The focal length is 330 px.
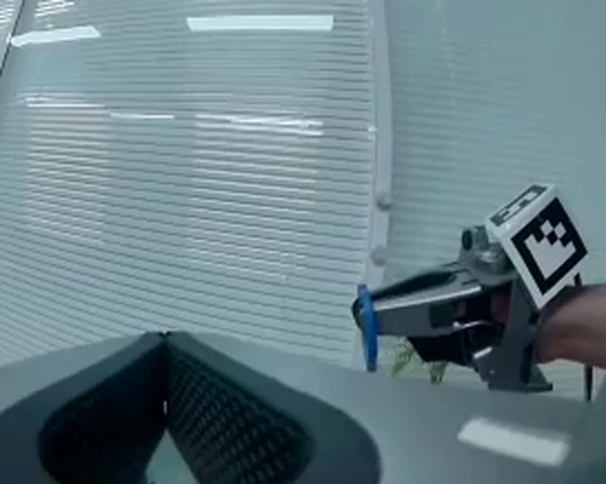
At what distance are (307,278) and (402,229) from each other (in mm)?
221

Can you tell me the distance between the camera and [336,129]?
0.734 meters

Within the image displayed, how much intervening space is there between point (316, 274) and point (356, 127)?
0.323 m

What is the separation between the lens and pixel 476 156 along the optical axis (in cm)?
75.8

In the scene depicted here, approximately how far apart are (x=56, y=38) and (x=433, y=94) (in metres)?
1.044

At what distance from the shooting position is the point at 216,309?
72.1 cm

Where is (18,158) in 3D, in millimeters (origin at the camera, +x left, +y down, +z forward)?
(768, -209, 677)

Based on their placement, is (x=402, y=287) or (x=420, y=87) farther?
(x=420, y=87)

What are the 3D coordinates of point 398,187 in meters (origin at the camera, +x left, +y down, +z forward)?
(-0.204, -0.109, 0.745)

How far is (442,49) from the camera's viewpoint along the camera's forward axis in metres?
0.756

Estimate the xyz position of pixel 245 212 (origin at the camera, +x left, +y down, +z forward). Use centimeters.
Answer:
(12.1, -6.3, 72.3)

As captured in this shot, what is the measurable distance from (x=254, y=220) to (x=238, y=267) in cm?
10.5

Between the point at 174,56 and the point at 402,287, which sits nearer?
the point at 402,287

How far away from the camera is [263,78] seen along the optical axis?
2.375 ft

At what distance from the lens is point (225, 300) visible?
723mm

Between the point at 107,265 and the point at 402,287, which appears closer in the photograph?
the point at 402,287

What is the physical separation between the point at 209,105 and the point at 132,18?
0.371m

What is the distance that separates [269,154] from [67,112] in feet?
1.835

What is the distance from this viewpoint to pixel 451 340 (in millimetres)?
289

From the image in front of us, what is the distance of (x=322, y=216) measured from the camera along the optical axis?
2.407 ft

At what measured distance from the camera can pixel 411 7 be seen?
752 millimetres
